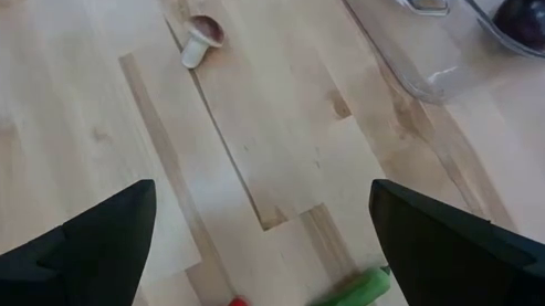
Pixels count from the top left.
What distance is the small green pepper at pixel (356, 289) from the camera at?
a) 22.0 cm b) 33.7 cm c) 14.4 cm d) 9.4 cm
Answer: a
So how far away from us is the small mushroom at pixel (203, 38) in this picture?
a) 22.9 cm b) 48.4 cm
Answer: a
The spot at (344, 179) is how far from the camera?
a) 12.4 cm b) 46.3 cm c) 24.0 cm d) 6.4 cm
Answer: c
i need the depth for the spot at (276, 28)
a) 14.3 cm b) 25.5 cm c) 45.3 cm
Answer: b
